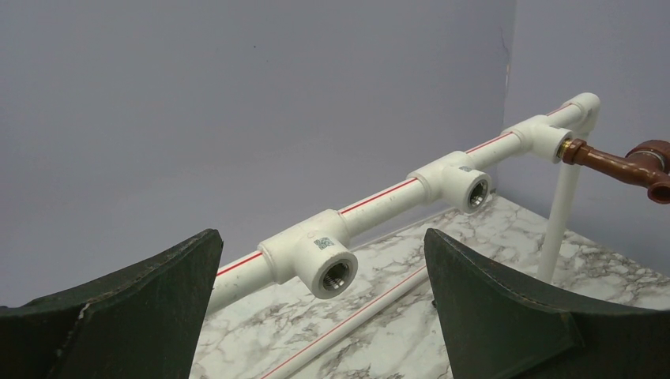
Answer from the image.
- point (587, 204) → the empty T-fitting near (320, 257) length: 33 inches
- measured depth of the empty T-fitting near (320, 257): 9 inches
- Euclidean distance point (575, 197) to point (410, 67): 20 inches
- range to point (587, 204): 31 inches
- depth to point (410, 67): 29 inches
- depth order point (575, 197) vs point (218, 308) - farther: point (575, 197)
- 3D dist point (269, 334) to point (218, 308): 18 inches
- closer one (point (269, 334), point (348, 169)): point (269, 334)
